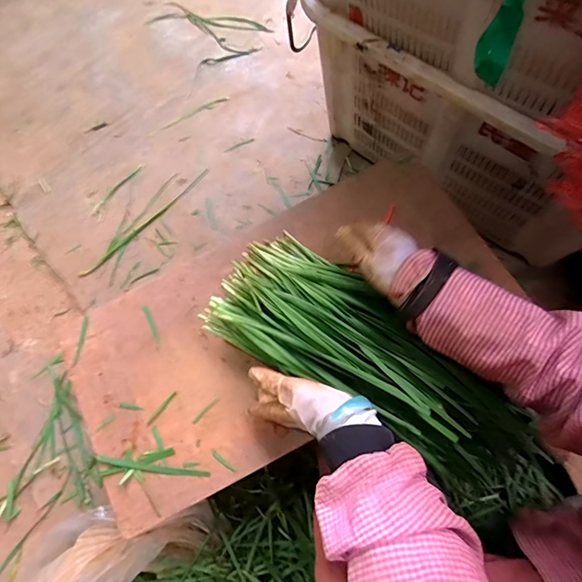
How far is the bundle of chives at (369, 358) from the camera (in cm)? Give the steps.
Edge pixels: (233, 265), (556, 499)
True size: about 45.0 cm
Apparent size = sqrt((556 - 233)^2 + (499 - 265)^2) = 399 px
Focal length: about 390 px
Distance = focal length * true size / apparent size = 390 * 45.0 / 399 = 44.0 cm
